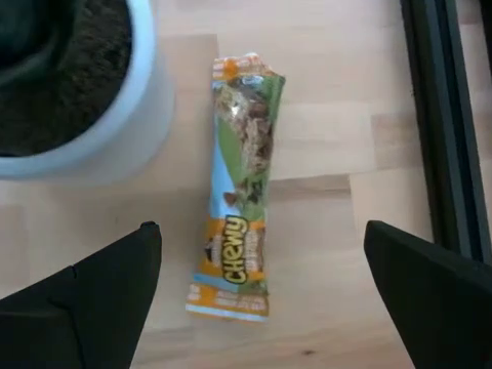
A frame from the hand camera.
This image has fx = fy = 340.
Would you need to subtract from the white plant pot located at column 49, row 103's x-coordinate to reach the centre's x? no
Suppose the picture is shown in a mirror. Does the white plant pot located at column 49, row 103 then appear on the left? no
